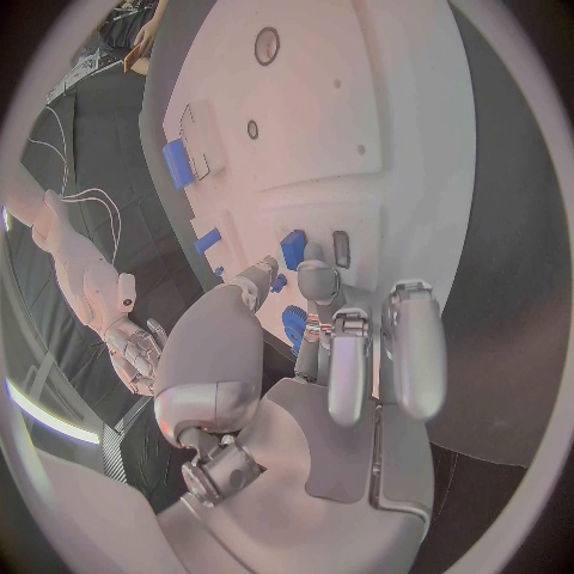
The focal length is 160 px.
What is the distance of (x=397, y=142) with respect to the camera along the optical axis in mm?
59

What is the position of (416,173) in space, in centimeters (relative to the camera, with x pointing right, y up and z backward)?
(6.5, 4.7, -6.1)

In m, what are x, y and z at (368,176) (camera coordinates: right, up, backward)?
(0.045, 0.051, -0.078)

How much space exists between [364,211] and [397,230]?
0.075ft

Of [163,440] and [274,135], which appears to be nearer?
[274,135]

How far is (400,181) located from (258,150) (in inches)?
3.94

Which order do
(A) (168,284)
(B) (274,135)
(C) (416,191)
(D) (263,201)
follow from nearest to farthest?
(C) (416,191), (B) (274,135), (D) (263,201), (A) (168,284)

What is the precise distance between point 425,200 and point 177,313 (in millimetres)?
1378

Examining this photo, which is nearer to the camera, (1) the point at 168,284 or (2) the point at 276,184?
(2) the point at 276,184

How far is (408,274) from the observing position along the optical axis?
0.092 metres

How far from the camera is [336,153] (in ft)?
0.254

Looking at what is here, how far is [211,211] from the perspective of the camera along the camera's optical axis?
22.0cm

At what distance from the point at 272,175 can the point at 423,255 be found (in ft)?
0.375

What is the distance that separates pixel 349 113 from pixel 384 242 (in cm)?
6.4

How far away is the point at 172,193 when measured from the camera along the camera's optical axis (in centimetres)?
33.4

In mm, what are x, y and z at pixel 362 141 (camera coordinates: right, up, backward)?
(37, 60, -65)

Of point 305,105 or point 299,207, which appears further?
point 299,207

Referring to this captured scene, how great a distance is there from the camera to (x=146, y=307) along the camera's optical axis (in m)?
0.824

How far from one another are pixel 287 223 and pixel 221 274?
0.731ft

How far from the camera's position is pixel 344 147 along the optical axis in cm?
7.3

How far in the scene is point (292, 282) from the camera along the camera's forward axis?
188 millimetres

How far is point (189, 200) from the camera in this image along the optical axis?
26.8cm

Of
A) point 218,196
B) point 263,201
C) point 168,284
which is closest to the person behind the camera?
point 263,201
